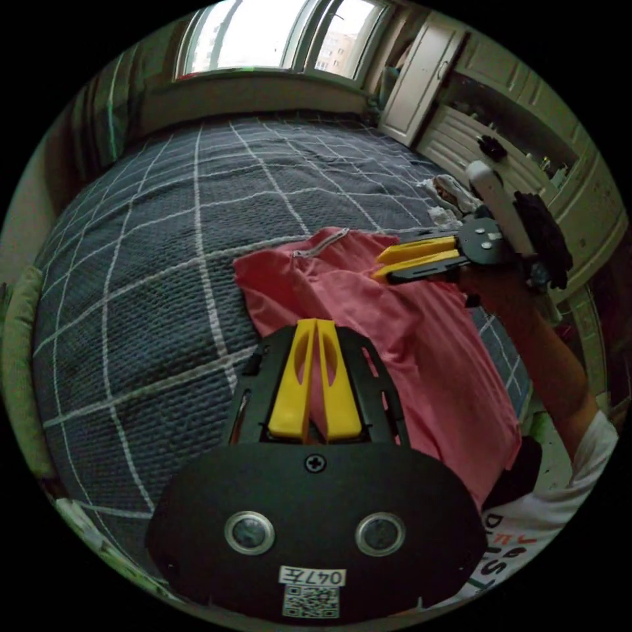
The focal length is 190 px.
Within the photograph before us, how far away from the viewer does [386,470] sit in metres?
0.043

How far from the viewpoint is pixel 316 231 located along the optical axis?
1.014ft

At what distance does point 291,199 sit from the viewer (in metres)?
0.337

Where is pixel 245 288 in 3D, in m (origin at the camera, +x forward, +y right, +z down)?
(0.221, -0.093, -0.043)

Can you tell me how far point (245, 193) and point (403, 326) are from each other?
398 millimetres

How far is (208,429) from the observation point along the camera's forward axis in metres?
0.154

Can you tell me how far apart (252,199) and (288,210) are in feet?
0.271

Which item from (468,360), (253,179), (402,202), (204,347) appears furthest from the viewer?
(402,202)

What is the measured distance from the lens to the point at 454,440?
7.72 inches

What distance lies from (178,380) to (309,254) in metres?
0.245

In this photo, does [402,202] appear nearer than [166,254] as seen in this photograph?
No

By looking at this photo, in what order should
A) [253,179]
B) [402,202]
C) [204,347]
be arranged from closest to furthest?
[204,347] → [253,179] → [402,202]

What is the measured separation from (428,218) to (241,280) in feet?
1.878

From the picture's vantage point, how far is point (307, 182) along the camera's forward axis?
1.267 feet

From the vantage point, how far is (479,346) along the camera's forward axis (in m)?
0.274

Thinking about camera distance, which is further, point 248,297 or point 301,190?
point 301,190

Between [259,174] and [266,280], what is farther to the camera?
[259,174]

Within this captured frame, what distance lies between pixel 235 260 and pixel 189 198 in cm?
23.0

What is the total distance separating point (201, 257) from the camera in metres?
0.229

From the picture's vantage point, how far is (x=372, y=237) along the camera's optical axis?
12.34 inches

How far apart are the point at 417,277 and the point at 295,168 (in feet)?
1.562

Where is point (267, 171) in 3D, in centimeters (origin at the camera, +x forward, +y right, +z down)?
(37.4, -13.2, -38.7)

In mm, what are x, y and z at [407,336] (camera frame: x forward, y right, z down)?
(250, 127, 20)
